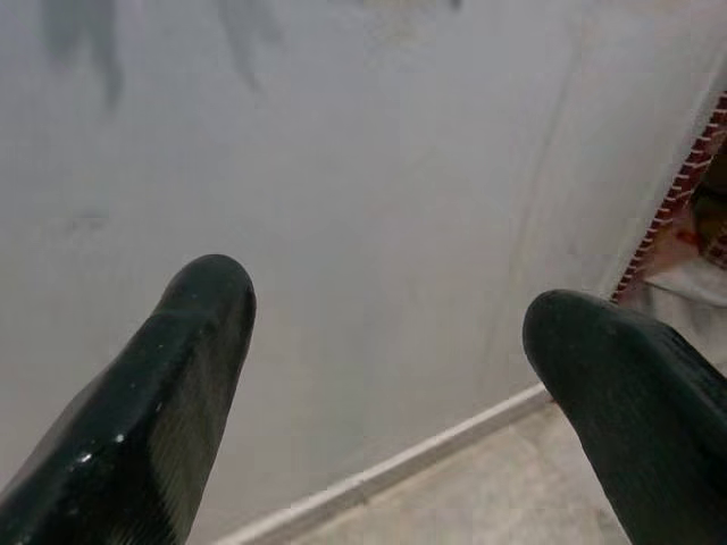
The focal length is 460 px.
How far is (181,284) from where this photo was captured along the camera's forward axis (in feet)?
0.288

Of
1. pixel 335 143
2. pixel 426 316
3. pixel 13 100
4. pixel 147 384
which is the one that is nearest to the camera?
pixel 147 384

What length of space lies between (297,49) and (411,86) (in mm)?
93

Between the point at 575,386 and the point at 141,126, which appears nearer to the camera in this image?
the point at 575,386

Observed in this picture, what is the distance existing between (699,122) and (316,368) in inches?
21.38

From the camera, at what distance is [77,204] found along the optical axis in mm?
277

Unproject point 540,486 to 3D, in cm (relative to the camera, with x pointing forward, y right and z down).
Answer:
(87.8, 33.2, 40.4)

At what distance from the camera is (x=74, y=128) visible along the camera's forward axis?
249mm

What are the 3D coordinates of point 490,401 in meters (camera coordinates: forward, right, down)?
(0.810, 0.218, 0.222)

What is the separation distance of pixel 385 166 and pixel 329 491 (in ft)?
1.876

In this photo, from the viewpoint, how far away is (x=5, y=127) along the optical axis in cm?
23.5

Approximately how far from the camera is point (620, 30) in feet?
1.296

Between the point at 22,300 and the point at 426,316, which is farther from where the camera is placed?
the point at 426,316

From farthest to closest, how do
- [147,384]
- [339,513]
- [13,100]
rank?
[339,513] → [13,100] → [147,384]

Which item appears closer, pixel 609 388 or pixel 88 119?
pixel 609 388

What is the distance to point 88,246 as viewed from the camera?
0.971 feet

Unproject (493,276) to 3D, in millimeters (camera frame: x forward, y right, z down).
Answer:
(557, 154, 1)

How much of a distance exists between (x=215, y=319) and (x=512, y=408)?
889mm

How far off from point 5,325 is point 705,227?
897mm

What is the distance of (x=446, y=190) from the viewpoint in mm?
423

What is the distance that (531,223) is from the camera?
522 millimetres

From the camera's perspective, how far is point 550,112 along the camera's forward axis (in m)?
0.421

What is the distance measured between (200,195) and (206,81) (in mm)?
76
